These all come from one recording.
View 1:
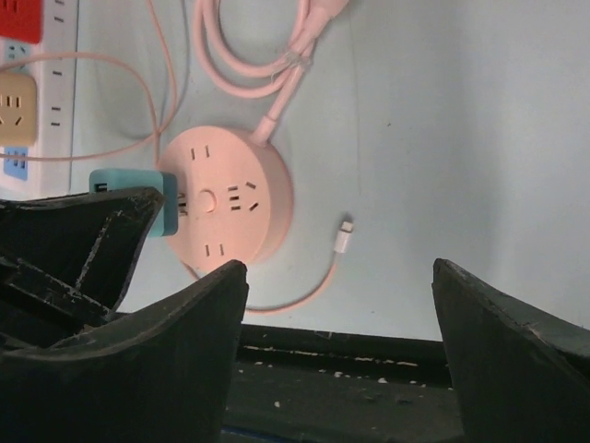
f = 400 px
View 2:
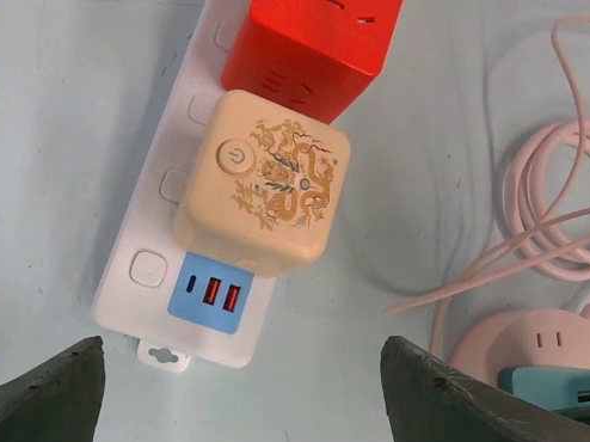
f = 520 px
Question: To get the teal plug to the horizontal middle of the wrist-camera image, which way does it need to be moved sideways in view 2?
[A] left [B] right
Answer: [A] left

